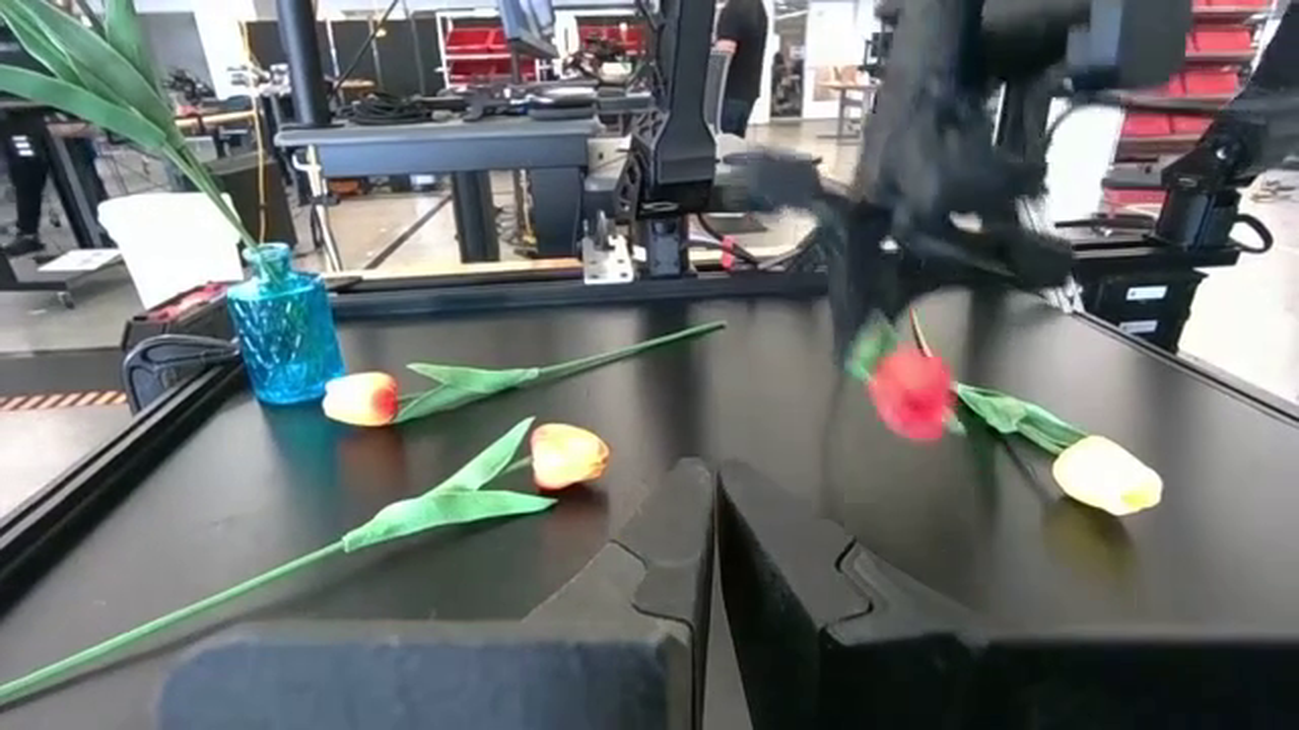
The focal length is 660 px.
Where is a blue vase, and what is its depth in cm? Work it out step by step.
Position in the image: (281, 315)
Endpoints: (261, 245), (306, 399)
Apparent size = √((306 − 261)² + (399 − 245)²) = 160 px
Real size ≈ 11.1 cm
Distance = focal length × real size ÷ apparent size = 660 × 11.1 ÷ 160 = 45.8 cm
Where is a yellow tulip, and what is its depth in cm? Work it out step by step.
Position in the image: (1103, 475)
Endpoints: (1090, 505), (1126, 451)
Apparent size = √((1126 − 1090)² + (505 − 451)²) = 65 px
Real size ≈ 3.2 cm
Distance = focal length × real size ÷ apparent size = 660 × 3.2 ÷ 65 = 32.5 cm
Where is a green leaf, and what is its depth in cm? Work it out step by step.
Position in the image: (877, 337)
Endpoints: (848, 373), (891, 324)
Apparent size = √((891 − 848)² + (373 − 324)²) = 65 px
Real size ≈ 3.5 cm
Distance = focal length × real size ÷ apparent size = 660 × 3.5 ÷ 65 = 35.5 cm
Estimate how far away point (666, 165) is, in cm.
59.6
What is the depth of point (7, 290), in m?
3.07
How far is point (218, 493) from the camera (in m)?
0.37
